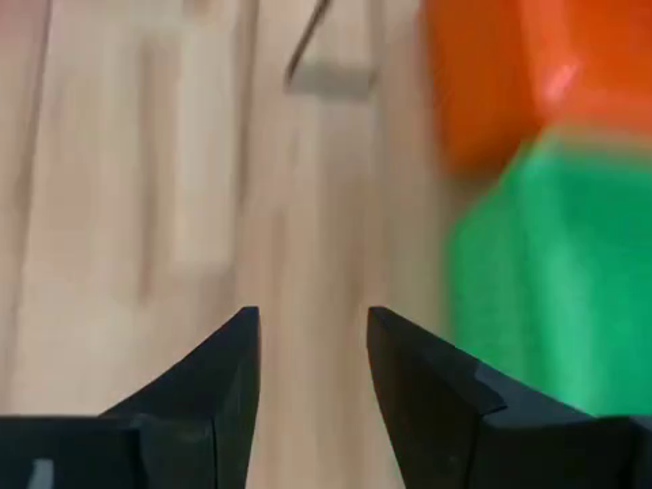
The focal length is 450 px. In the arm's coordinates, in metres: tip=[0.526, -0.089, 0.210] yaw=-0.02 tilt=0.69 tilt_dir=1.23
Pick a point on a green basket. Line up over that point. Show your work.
Green basket: at (584, 242)
Spot straight below the gripper: (220, 357)
Gap right in the picture ≈ 0.281 m
Gap up in the picture ≈ 0.091 m
Picture right, in the arm's axes = (cos(yaw), sin(yaw)) = (cos(-0.02), sin(-0.02)) = (1.000, -0.020)
Picture up, in the arm's axes = (-sin(yaw), cos(yaw)) = (0.020, 1.000)
Move = gap right × picture right + gap up × picture up = 0.281 × (1.000, -0.020) + 0.091 × (0.020, 1.000) = (0.283, 0.085) m
Goal = tip + move = (0.526, -0.089) + (0.283, 0.085) = (0.809, -0.004) m
Length of the move = √(0.283² + 0.085²) = 0.295 m
Lined up before moving (within 0.02 m)? 0.295 ≥ 0.02, so no
